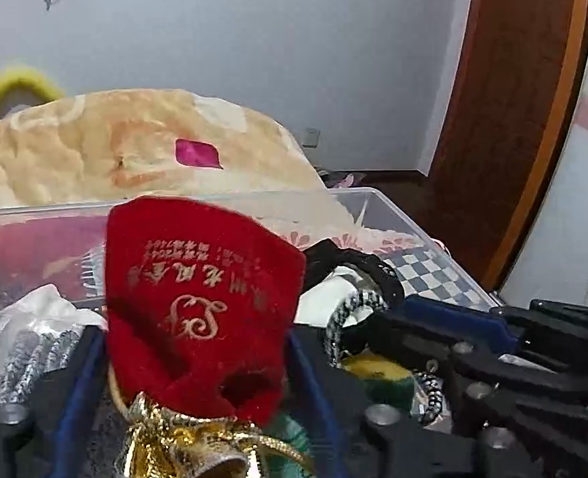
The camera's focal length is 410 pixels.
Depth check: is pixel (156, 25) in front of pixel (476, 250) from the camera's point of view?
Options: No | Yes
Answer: Yes
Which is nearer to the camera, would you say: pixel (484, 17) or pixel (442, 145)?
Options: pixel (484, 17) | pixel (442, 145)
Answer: pixel (484, 17)
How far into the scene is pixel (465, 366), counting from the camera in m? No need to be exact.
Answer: 0.1 meters
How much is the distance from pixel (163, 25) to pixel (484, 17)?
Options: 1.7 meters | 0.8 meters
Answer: 1.7 meters
